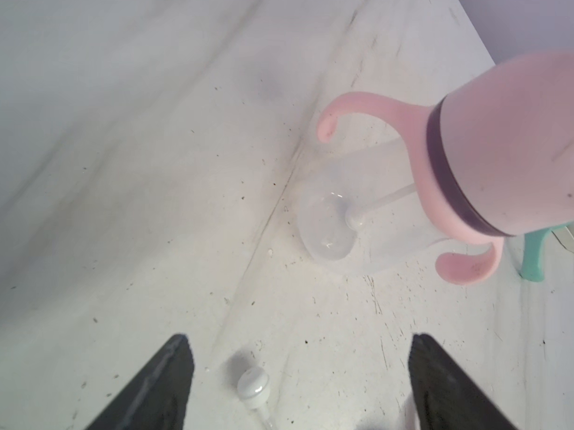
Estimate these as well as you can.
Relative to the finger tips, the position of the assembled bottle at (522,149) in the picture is higher.
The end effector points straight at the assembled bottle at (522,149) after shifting 7.8 centimeters right and 4.3 centimeters up.
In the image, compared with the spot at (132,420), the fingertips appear higher.
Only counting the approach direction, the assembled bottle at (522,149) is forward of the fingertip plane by 4.4 centimeters.
